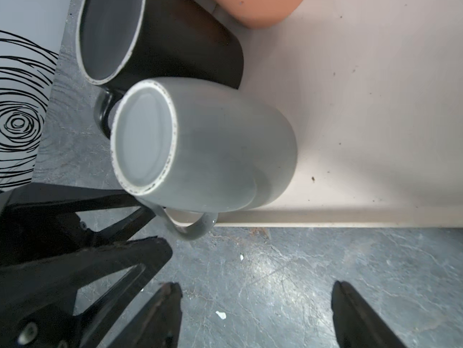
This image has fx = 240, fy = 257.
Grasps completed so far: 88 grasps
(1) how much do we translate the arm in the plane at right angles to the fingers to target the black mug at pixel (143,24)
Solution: 60 mm left, 89 mm up
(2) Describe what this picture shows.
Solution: A black gripper is beside a grey mug and a black mug at the edge of a pale tray on a grey surface, with part of an orange object at the top.
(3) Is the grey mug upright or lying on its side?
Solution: Lying on its side
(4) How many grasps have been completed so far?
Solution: 88 grasps have been completed so far.
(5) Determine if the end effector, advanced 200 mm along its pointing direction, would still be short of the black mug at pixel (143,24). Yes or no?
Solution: No
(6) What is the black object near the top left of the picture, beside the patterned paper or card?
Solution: It is a black mug.
